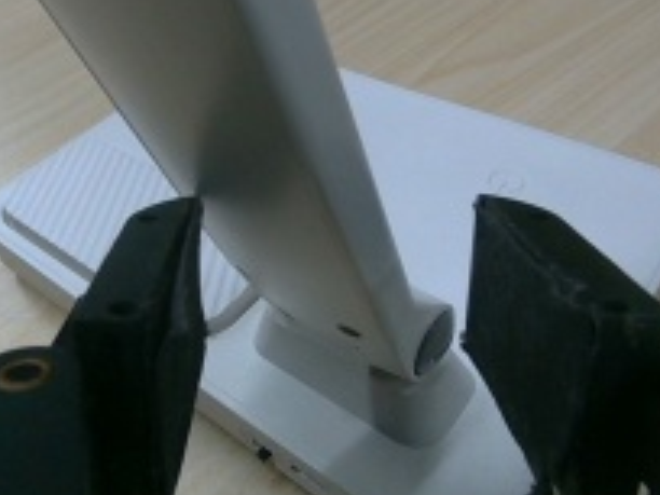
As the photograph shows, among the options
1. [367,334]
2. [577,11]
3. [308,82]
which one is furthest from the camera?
[577,11]

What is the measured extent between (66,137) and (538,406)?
8.51 inches

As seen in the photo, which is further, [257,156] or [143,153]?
[143,153]

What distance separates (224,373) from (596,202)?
0.342 ft

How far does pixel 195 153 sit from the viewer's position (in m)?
0.091

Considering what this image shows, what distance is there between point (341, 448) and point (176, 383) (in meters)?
0.069

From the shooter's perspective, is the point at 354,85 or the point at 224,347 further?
the point at 354,85

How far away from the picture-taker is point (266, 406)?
15.0 centimetres

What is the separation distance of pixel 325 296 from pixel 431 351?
0.029 m

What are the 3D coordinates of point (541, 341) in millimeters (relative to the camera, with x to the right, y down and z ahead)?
(25, 11, 86)

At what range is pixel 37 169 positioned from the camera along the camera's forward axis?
209mm

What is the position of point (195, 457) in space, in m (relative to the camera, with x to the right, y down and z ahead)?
(-0.031, 0.048, 0.163)

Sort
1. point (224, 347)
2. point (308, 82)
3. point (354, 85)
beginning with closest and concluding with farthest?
point (308, 82), point (224, 347), point (354, 85)

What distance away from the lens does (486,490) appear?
0.136 metres

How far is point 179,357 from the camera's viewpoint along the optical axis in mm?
84

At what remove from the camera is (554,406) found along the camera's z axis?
83mm

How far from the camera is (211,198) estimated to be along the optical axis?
104mm

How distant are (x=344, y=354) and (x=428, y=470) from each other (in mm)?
27

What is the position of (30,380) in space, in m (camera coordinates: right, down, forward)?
(-0.029, 0.013, 0.066)

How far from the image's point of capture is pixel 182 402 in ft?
0.279

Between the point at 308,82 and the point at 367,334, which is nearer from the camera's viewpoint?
the point at 308,82

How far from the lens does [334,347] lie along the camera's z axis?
0.140 m
